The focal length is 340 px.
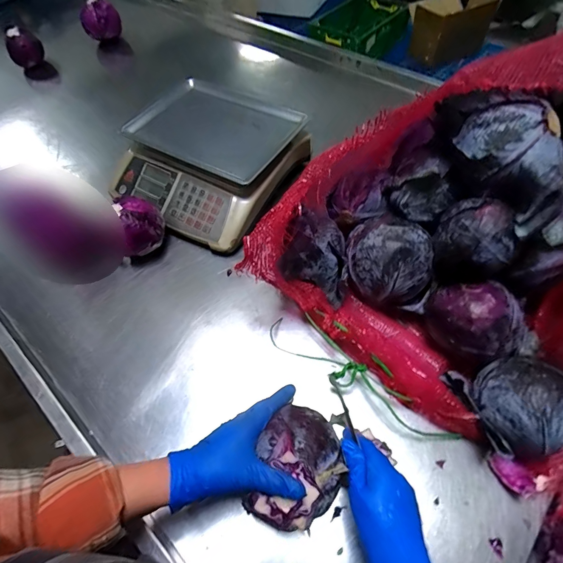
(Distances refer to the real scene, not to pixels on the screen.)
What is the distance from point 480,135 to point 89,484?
1.881 feet

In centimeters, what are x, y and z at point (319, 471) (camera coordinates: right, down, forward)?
(3.9, 19.9, 35.4)

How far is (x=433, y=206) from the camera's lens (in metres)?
0.509

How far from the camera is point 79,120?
2.961 feet

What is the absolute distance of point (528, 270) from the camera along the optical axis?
47.3 centimetres

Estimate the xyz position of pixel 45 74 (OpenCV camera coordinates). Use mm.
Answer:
(-740, -647, 1055)

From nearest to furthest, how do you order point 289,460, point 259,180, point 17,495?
point 17,495, point 289,460, point 259,180

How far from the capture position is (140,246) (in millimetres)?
627

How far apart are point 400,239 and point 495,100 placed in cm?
20.1

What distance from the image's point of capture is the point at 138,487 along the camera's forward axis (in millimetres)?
320

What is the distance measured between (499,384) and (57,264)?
108.9 cm

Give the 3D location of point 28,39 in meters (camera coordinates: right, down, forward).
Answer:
(-0.758, -0.725, 1.009)

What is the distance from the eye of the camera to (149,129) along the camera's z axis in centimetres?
72.3

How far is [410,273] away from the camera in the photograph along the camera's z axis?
19.23 inches

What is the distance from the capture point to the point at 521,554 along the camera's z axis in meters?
0.391

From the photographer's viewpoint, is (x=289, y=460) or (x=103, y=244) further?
(x=103, y=244)

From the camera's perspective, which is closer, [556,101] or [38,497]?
[38,497]

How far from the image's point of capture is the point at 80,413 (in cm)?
50.1

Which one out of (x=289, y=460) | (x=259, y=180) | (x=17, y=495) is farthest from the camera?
(x=259, y=180)

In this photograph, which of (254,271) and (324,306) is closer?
(254,271)

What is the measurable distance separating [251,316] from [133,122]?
0.509 m

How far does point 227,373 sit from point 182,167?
16.32 inches

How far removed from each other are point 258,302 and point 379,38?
250.1 centimetres
